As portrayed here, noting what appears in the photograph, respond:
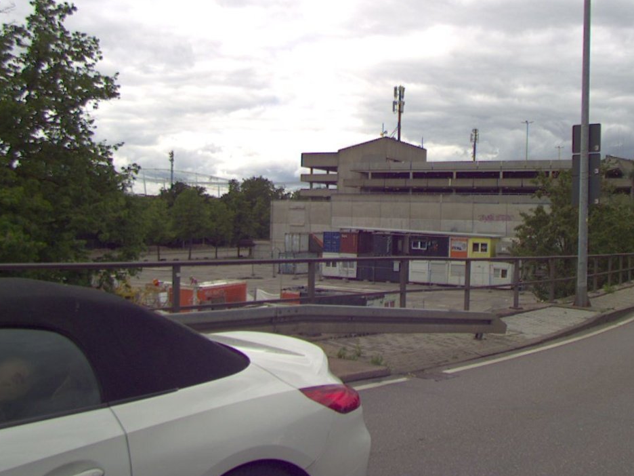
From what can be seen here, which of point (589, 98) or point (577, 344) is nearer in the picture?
point (577, 344)

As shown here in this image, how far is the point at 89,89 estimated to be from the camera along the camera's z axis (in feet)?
58.9

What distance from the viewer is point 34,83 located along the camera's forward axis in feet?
64.5

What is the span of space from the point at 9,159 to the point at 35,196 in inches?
52.7

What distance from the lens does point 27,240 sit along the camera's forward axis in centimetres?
1532

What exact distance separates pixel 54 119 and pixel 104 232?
4.49 m

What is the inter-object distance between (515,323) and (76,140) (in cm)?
1236

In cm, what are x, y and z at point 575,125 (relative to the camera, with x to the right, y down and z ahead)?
(560, -235, 1456)

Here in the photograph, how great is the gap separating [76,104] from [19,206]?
10.3 ft

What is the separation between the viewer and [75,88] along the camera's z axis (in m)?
18.2

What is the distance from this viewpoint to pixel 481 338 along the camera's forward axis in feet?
32.1

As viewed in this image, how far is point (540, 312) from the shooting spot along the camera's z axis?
13084mm

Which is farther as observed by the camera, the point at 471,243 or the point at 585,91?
the point at 471,243

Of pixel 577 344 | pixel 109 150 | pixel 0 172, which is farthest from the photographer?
pixel 109 150

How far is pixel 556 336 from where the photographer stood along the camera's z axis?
10.8 m

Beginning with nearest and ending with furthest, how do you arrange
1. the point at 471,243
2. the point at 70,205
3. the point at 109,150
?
the point at 70,205, the point at 109,150, the point at 471,243

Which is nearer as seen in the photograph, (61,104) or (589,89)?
(589,89)

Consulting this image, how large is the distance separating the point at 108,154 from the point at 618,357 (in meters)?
15.5

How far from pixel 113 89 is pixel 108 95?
46 centimetres

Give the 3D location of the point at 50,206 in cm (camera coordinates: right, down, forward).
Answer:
(-638, -72, 1610)

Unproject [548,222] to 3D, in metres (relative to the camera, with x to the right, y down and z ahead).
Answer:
(11.54, -0.77, 33.39)

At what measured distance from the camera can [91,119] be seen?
1742 centimetres

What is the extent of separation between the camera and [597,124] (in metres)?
14.4
